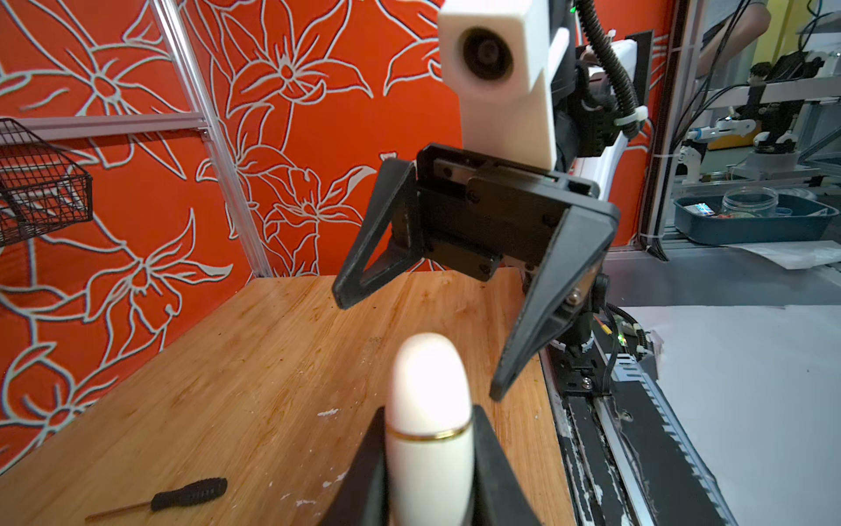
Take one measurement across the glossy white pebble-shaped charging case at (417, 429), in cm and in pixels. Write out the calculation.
Physical size ≈ 2.0 cm
Edges: (386, 430), (472, 429)
Size in pixels = √((472 − 386)² + (430 − 429)²) = 86 px
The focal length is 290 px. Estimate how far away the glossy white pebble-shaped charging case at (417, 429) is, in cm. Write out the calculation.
Depth = focal length × physical size ÷ size in pixels = 290 × 2.0 ÷ 86 = 6.7 cm
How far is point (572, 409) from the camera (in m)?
0.36
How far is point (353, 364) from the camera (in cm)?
47.7
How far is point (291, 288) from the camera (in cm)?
74.1
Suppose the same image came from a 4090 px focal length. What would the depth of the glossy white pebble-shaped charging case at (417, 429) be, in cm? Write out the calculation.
Depth = focal length × physical size ÷ size in pixels = 4090 × 2.0 ÷ 86 = 95.1 cm
